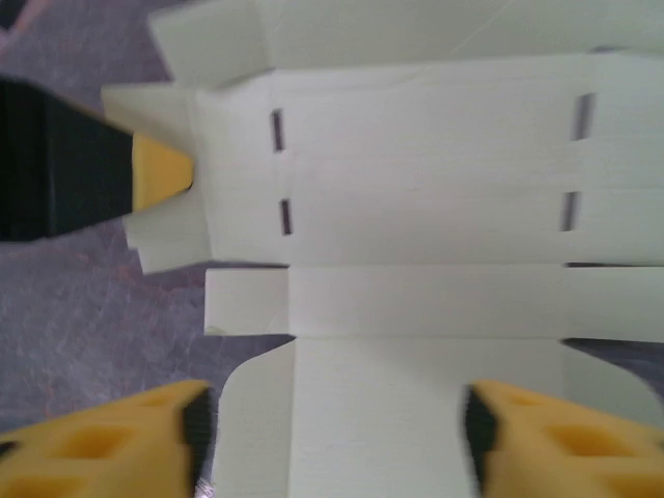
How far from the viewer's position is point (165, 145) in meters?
0.19

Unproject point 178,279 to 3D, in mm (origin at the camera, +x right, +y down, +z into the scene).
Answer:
(-109, 24, 280)

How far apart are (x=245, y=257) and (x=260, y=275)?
0.01m

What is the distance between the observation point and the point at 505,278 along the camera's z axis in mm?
221

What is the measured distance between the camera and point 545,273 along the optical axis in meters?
0.22

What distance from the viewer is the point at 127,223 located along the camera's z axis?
0.671ft

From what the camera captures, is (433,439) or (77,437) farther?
(433,439)

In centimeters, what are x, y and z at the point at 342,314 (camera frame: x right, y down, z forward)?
(0.4, 3.9, 22.7)

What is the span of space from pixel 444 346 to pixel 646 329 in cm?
9.9

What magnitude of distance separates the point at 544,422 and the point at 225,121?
187 millimetres

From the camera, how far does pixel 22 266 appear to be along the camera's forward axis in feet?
1.04

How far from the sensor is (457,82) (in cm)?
18.6

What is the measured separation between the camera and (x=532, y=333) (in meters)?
0.21

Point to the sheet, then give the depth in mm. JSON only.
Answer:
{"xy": [415, 156], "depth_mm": 199}

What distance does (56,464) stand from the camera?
0.06 m

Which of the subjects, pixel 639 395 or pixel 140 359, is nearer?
pixel 639 395

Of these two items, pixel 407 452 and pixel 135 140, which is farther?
pixel 407 452

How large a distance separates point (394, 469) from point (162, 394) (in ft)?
0.51
